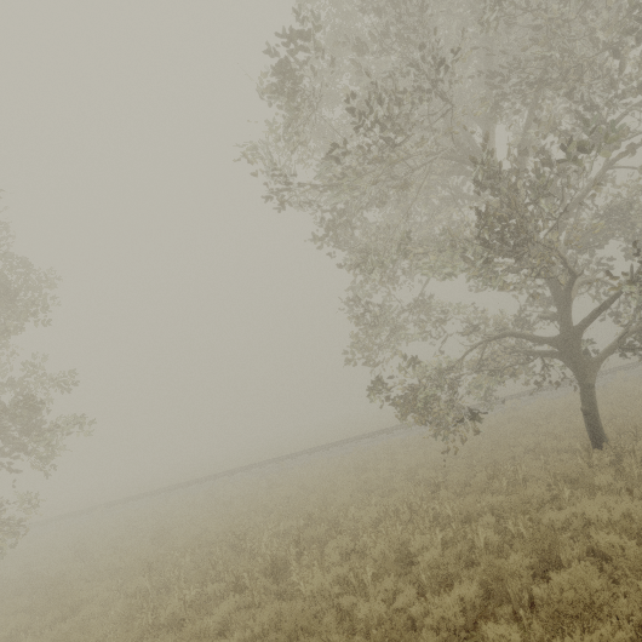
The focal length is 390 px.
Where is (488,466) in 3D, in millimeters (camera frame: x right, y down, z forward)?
(4997, 4360, 10947)

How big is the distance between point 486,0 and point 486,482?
459 inches

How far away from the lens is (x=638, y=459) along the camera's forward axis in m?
8.66

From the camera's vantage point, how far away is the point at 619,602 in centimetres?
451

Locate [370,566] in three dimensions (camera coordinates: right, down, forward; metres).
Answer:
(0.93, 4.59, 6.90)

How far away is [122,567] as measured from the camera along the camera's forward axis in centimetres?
1200

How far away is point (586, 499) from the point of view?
737 cm

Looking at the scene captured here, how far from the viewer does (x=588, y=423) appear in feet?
34.2

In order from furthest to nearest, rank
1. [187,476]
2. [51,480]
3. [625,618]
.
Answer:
1. [51,480]
2. [187,476]
3. [625,618]

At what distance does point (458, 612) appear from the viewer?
5.12 metres

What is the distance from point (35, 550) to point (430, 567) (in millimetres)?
20666

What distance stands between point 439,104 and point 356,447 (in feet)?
58.1

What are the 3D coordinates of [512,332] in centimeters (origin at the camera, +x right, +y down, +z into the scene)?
(617, 41, 1202)

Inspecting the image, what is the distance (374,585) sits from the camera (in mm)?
6695

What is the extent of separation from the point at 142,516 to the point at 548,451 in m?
19.2

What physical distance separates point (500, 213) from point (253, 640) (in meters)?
9.30

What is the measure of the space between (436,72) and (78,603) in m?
14.8

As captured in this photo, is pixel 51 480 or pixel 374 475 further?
pixel 51 480

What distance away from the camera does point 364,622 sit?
5.80 meters

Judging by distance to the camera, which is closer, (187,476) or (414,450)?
(414,450)

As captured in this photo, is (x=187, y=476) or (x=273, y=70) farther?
(x=187, y=476)

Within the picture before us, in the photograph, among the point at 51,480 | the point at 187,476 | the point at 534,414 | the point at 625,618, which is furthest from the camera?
the point at 51,480
